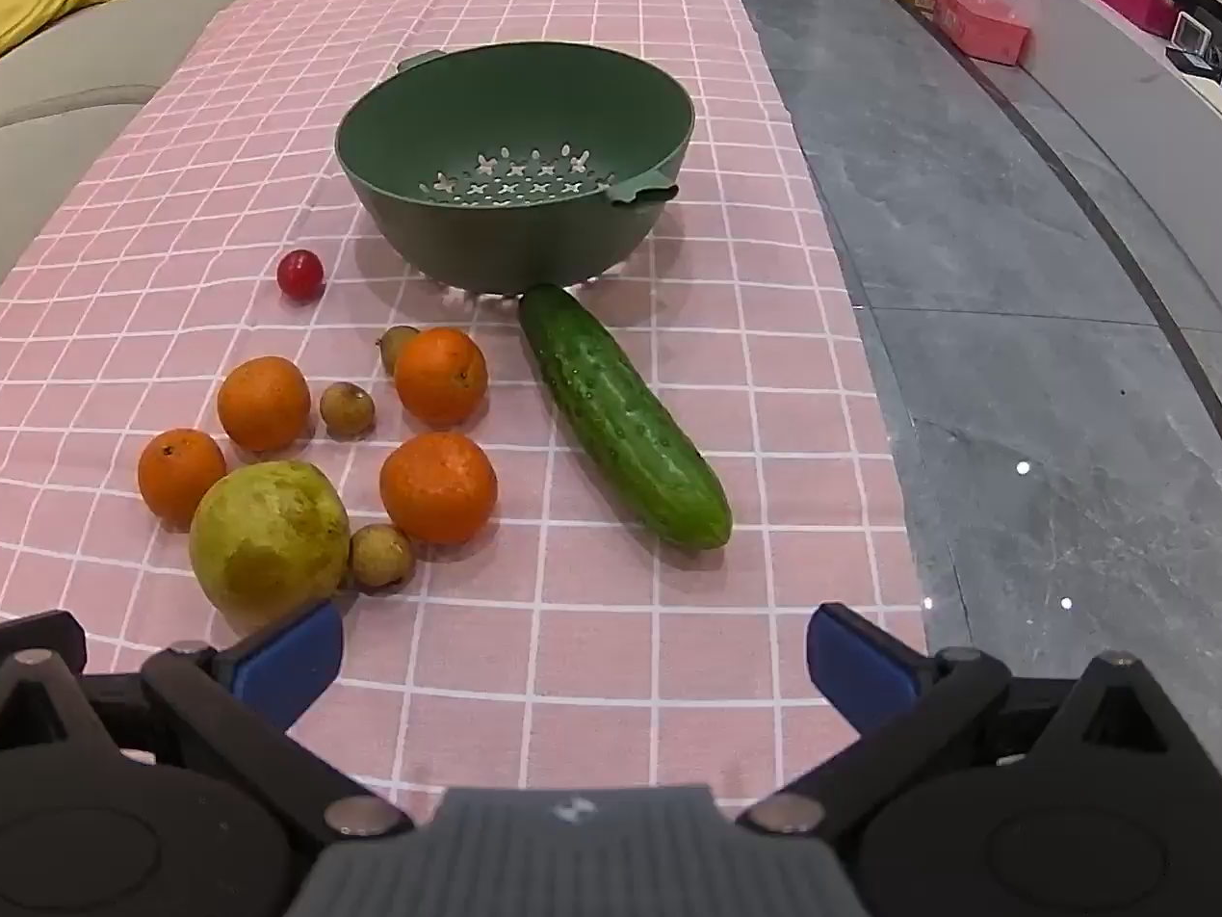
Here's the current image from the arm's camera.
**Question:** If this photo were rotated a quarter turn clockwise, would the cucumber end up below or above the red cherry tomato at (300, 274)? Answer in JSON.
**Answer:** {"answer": "below"}

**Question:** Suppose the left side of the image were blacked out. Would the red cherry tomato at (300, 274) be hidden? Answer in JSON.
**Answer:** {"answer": "yes"}

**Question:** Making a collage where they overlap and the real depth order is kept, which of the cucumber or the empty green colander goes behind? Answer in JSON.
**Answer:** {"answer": "the empty green colander"}

